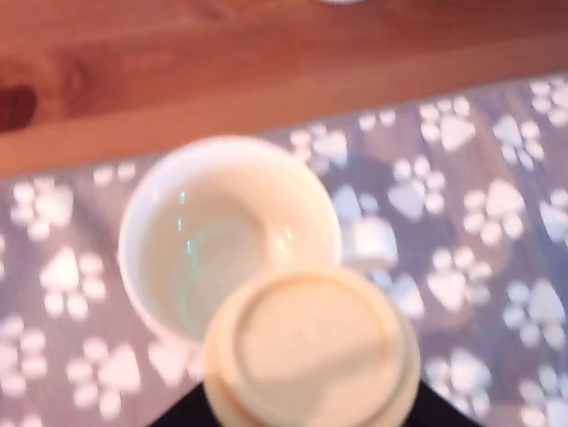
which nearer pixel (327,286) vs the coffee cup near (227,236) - Pixel (327,286).
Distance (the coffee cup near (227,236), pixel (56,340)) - 93 mm.
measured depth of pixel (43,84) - 310 mm.
